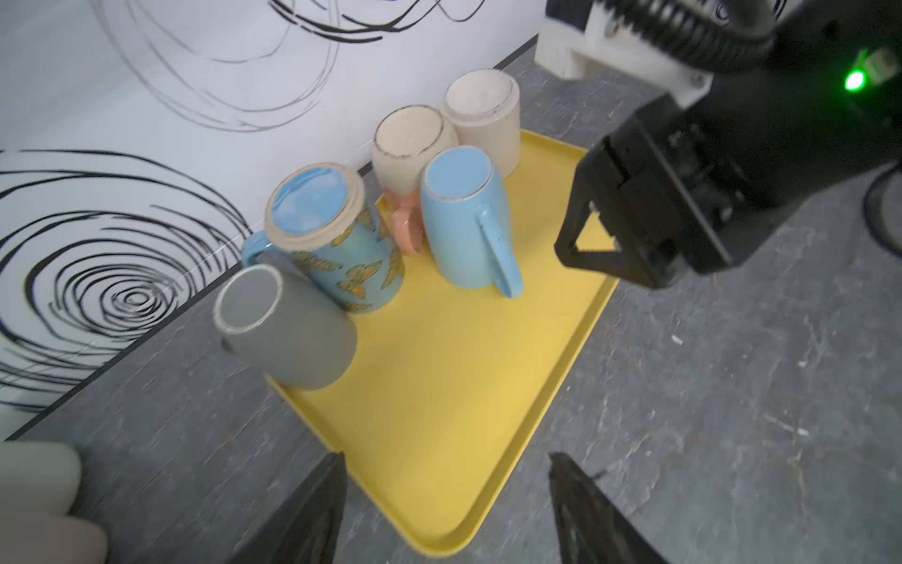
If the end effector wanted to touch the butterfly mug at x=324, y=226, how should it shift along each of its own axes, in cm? left by 8.7 centimetres; up by 2.2 centimetres; forward by 16.5 centimetres
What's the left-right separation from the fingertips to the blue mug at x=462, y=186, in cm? right by 1.4 centimetres
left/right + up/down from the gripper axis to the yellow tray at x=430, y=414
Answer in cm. left by 1.2 centimetres; down by 12.3 centimetres
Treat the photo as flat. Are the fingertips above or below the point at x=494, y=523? above
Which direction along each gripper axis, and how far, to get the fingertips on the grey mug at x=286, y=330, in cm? left by 11.5 centimetres; down by 4.2 centimetres; forward by 13.3 centimetres
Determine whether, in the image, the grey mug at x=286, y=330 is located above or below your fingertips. above
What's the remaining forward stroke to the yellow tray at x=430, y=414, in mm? 134 millimetres
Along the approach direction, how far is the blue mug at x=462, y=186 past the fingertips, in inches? 7.2 inches
